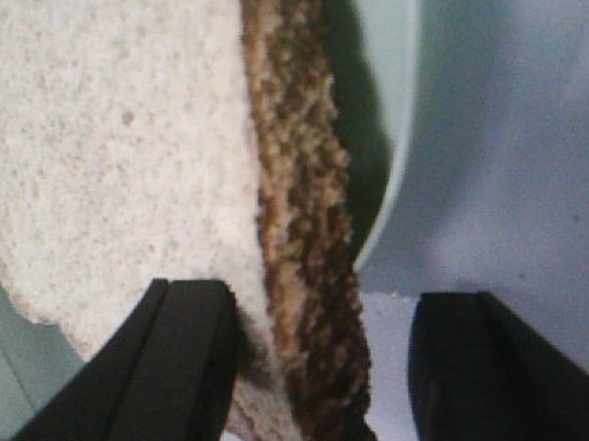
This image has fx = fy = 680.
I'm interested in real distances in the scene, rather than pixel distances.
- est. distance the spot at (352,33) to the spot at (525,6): 29 mm.
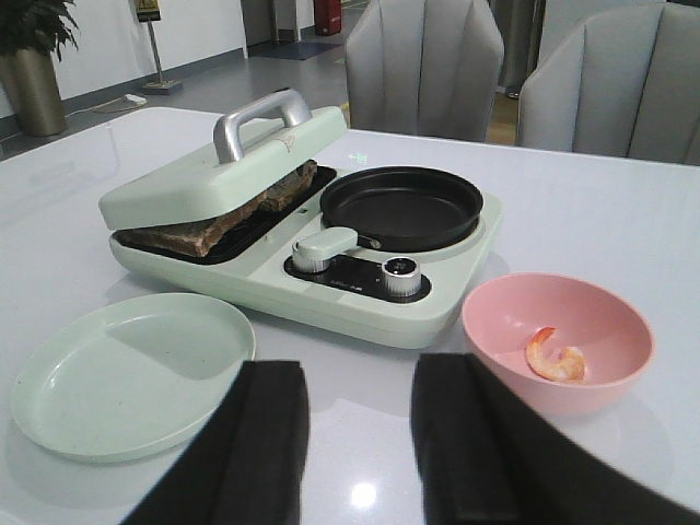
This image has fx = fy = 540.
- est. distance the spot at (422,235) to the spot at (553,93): 879 mm.
